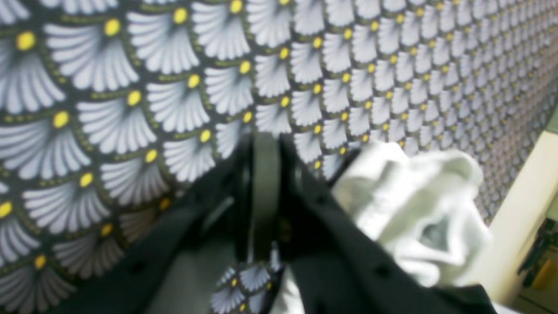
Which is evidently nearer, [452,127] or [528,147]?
[452,127]

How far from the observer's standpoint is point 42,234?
118 mm

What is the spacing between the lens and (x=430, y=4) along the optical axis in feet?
0.810

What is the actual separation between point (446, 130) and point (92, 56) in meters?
0.336

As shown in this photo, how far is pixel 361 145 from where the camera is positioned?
0.244 meters

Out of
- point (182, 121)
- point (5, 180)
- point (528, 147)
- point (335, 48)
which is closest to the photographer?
point (5, 180)

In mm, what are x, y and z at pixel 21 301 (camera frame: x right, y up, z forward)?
(-108, -60, 119)

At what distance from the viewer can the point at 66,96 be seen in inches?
4.37

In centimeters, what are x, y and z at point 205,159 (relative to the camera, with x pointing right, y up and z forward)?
(-3.8, -0.1, 15.7)

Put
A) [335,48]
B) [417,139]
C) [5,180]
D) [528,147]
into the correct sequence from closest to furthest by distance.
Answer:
[5,180] < [335,48] < [417,139] < [528,147]

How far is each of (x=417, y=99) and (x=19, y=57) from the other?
277mm

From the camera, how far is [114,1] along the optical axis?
0.370ft

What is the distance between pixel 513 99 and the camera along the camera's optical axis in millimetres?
445

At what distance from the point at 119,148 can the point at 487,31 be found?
0.360 meters

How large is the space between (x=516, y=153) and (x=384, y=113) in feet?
1.458

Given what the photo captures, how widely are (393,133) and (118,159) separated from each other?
22.1 cm

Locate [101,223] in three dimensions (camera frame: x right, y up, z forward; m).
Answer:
(-0.079, -0.030, 0.132)

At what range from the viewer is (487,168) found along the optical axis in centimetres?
48.3

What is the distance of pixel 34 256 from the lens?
0.386 feet

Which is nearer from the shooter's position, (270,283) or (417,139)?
(270,283)

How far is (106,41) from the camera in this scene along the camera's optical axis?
0.115 metres

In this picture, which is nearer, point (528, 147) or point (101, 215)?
point (101, 215)

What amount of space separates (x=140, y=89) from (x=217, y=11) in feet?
0.163
